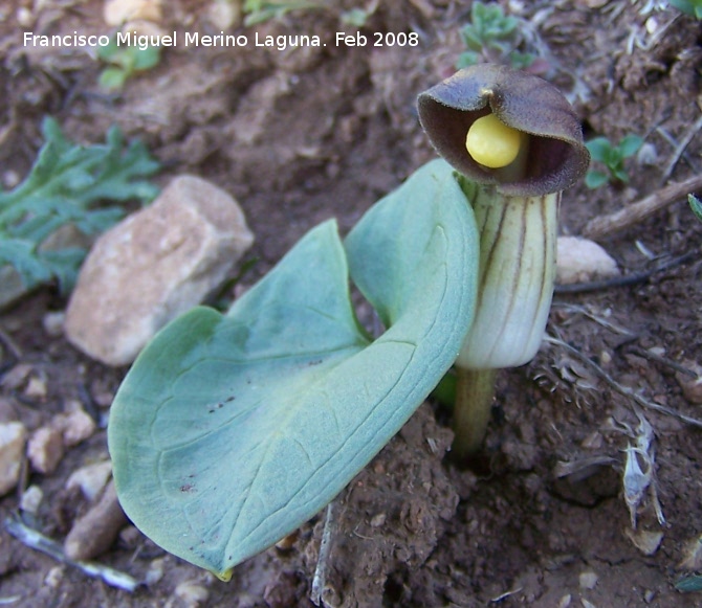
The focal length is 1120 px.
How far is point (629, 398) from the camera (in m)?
0.143
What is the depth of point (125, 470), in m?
0.127
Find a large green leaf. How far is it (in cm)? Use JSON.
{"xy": [294, 377], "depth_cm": 14.0}
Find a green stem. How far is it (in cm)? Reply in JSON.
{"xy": [472, 409], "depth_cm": 14.6}
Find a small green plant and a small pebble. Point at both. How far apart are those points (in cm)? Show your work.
Small green plant: pixel (126, 62), depth ~ 21.3 cm
Small pebble: pixel (95, 527), depth ~ 15.3 cm
Gap in the image plane ~ 7.7 cm
Depth gap = 21.3 - 15.3 = 6.0 cm
Distance = sqrt(gap in the image plane**2 + depth gap**2) = sqrt(7.7**2 + 6.0**2) = 9.8 cm
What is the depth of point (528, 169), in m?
0.128
